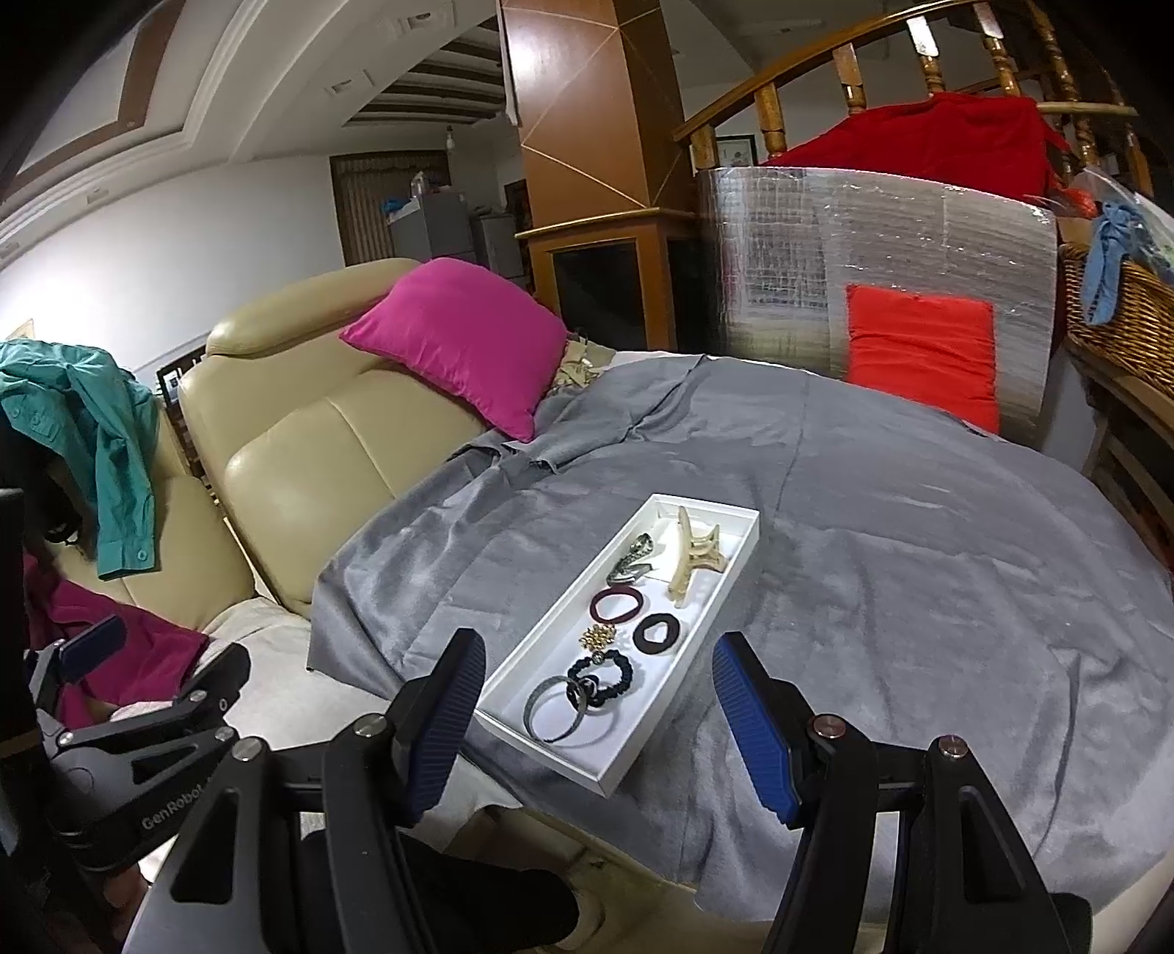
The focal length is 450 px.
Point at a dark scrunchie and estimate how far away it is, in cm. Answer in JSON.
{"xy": [654, 631], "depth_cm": 42.1}
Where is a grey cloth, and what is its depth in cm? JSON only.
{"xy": [879, 549], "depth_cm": 46.0}
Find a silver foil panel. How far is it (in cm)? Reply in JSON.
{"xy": [879, 257], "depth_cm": 83.2}
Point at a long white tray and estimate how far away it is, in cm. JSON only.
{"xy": [722, 588], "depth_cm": 40.9}
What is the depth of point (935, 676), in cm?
30.4
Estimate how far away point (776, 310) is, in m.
1.097
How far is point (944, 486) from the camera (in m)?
0.544
